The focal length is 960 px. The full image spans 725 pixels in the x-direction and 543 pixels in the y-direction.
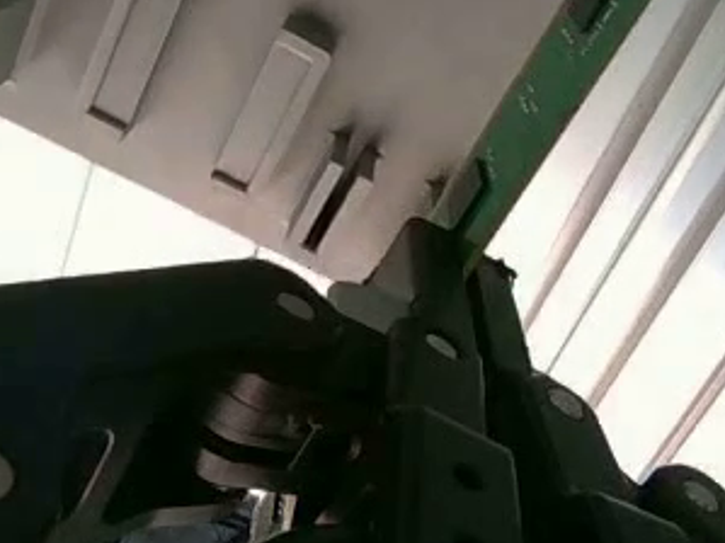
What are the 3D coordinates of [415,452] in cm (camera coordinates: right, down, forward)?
(0.5, 1.8, 9.3)

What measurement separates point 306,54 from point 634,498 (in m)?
0.208

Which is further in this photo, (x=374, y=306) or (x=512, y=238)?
(x=512, y=238)

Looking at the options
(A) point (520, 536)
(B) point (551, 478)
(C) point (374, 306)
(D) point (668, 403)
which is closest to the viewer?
(A) point (520, 536)

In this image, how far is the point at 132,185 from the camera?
13.32 inches

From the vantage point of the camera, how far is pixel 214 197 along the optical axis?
1.080 ft

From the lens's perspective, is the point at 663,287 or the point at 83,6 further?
the point at 663,287

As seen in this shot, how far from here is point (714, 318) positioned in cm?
34.9

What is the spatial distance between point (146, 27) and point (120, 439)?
0.224 meters

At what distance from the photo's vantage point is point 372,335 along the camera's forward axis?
127 mm

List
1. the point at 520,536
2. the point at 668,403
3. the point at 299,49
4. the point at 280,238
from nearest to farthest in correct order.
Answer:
the point at 520,536, the point at 299,49, the point at 280,238, the point at 668,403

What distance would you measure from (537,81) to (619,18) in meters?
0.017

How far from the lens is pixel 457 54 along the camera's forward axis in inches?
11.97

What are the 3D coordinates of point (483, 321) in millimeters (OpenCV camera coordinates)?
(19, 8, 147)

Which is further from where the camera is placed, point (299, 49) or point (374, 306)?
point (299, 49)

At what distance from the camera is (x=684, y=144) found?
12.60 inches

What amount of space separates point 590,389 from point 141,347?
0.294 meters

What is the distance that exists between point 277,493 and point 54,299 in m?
0.037

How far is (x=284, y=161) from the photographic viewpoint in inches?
12.45

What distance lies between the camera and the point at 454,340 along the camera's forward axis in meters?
0.131

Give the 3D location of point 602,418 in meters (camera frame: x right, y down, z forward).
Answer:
(0.094, 0.058, 0.372)

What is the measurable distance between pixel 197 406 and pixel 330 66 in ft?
0.704

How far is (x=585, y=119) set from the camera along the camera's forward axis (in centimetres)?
31.9
